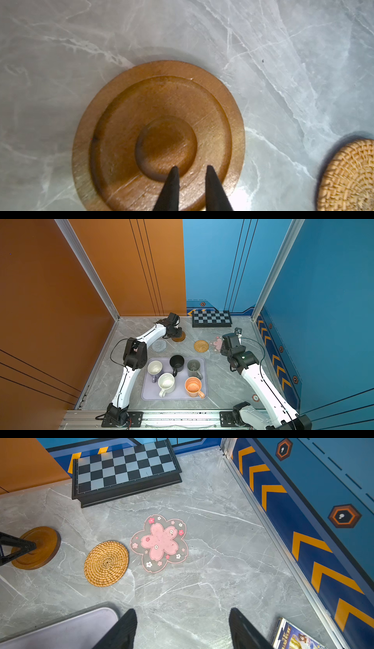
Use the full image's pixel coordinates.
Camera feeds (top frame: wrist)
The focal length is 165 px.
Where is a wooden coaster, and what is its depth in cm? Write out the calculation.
Location: (157, 143)
Edges: (73, 146), (244, 144)
Apparent span = sqrt((244 - 73)^2 + (146 - 144)^2) = 171 px
Physical span: about 10.9 cm
Depth = focal length * physical span / apparent span = 165 * 10.9 / 171 = 10.5 cm
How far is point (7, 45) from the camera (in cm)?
9.6
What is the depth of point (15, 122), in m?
0.096
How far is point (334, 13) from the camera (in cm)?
15.3
